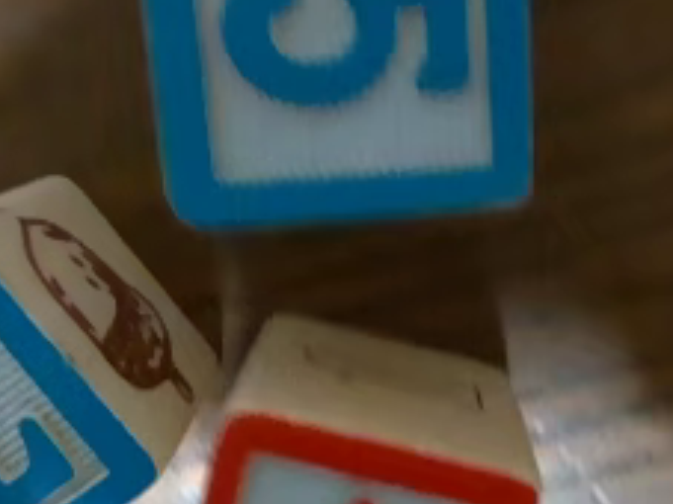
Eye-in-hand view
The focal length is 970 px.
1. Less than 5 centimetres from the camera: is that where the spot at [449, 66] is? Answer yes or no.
No
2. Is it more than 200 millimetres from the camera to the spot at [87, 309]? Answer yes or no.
No
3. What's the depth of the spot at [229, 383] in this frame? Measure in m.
0.115
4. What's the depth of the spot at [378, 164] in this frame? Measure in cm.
7.8
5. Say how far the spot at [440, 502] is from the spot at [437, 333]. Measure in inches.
1.2
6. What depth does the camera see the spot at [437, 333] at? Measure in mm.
113
